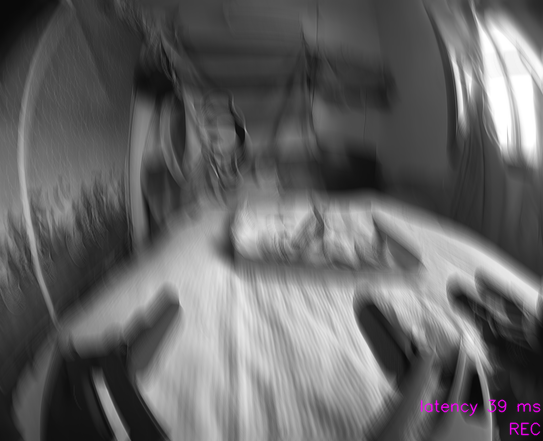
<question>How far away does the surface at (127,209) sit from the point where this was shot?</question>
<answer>105.8 cm.</answer>
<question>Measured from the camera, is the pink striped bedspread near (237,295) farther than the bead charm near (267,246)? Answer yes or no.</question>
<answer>No.</answer>
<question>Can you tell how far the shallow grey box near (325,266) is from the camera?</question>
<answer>29.0 cm.</answer>
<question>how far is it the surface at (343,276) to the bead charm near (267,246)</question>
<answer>12.7 cm.</answer>
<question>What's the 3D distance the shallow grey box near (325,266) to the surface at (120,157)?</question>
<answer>107.1 cm.</answer>
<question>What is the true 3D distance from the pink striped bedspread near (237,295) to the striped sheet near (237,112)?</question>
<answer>159.1 cm.</answer>
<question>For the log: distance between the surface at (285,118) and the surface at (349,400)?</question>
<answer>168.0 cm.</answer>
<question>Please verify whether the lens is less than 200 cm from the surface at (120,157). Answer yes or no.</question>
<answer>Yes.</answer>
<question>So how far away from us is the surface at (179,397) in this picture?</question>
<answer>9.8 cm.</answer>
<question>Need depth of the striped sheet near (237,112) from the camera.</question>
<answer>141.5 cm.</answer>
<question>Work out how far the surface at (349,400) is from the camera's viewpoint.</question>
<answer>11.4 cm.</answer>
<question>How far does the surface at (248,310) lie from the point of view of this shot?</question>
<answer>21.1 cm.</answer>
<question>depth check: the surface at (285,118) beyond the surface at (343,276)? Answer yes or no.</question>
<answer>Yes.</answer>
